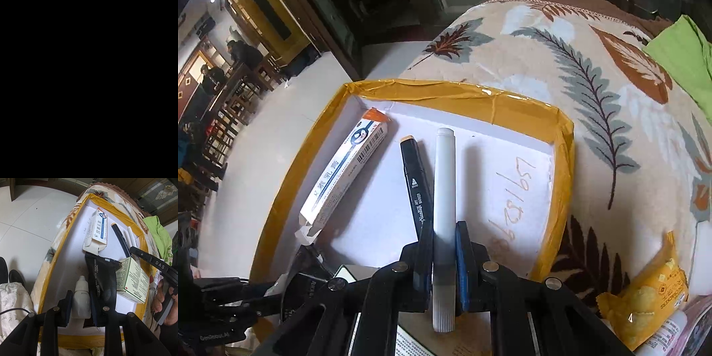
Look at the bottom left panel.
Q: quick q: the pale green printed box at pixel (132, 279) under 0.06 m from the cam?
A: no
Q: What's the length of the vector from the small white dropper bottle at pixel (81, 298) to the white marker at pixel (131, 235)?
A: approx 0.198 m
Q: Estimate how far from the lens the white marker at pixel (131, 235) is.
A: 0.194 m, roughly.
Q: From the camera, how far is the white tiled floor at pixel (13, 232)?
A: Somewhere near 0.411 m.
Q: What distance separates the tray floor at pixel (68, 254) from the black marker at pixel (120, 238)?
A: About 0.144 m.
